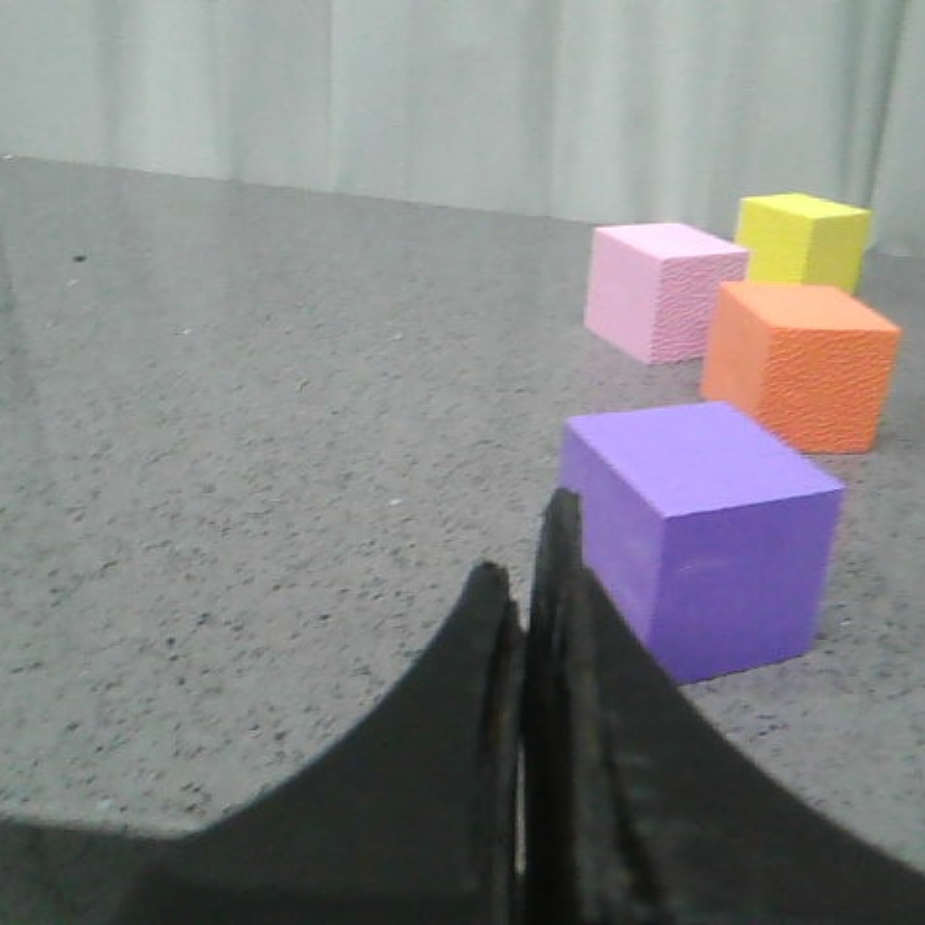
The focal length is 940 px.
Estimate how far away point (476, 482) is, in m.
0.368
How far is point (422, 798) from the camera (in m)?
0.068
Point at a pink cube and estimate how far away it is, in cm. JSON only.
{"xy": [654, 274], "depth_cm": 48.3}
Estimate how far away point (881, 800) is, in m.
0.240
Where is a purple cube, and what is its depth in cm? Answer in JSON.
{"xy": [710, 521], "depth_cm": 24.9}
